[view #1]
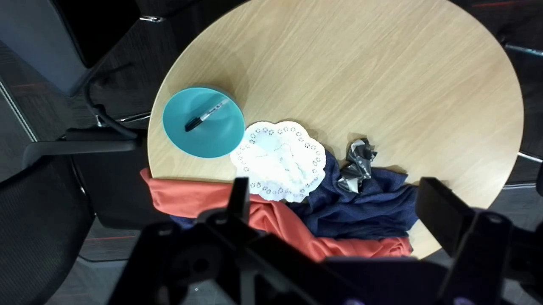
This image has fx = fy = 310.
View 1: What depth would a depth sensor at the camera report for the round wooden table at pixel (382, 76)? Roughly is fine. 65 cm
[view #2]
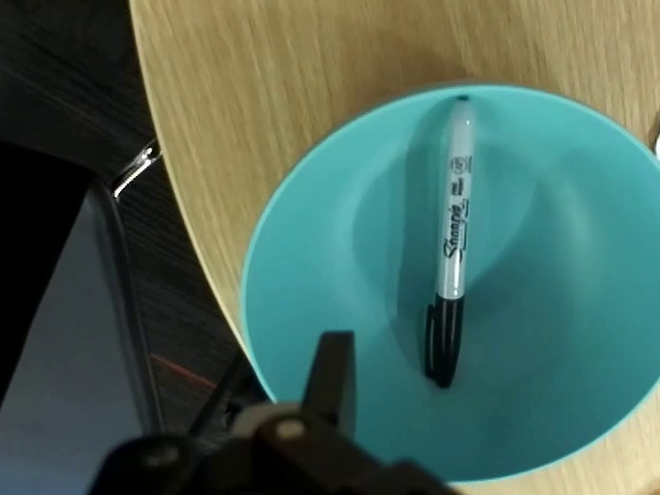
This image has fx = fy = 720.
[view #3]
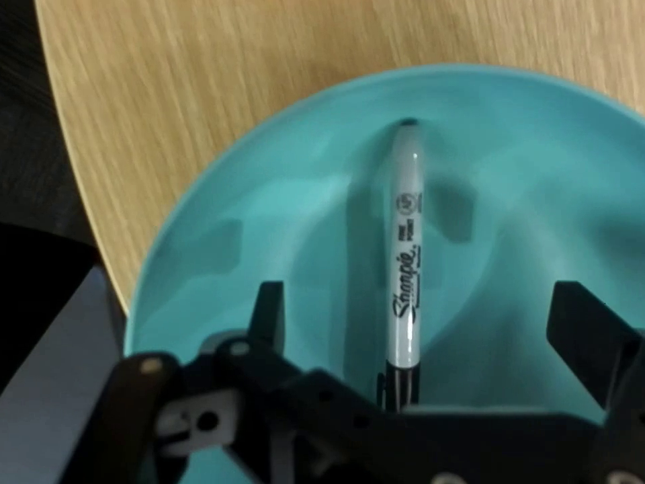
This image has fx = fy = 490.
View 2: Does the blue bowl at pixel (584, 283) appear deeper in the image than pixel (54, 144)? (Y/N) N
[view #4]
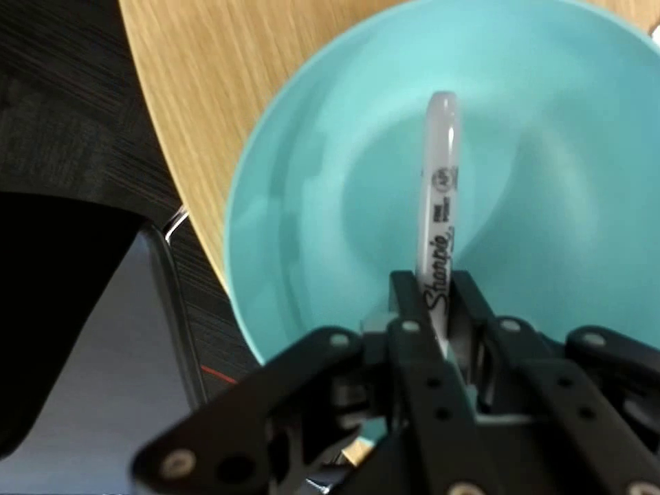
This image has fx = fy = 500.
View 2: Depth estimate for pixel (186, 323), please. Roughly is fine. 121 cm
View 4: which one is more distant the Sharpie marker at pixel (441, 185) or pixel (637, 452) The Sharpie marker at pixel (441, 185)
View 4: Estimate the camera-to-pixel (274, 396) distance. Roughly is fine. 10 cm
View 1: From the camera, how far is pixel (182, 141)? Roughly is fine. 68 cm
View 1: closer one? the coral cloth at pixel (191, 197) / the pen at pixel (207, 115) The pen
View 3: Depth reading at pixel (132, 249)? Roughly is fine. 19 cm
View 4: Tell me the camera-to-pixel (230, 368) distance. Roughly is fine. 113 cm
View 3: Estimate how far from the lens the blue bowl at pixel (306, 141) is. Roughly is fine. 13 cm
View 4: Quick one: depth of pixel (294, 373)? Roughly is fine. 11 cm
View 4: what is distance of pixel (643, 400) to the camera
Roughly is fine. 11 cm
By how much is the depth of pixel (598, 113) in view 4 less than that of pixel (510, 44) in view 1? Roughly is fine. 114 cm
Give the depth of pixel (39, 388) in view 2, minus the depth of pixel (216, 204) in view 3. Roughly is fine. 53 cm
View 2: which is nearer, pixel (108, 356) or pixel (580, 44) Pixel (580, 44)
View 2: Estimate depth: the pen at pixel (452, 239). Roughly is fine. 27 cm
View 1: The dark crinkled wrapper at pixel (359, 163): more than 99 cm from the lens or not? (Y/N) N
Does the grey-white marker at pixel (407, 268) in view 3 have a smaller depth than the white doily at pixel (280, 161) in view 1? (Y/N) Y
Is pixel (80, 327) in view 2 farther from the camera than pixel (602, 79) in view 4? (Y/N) Y
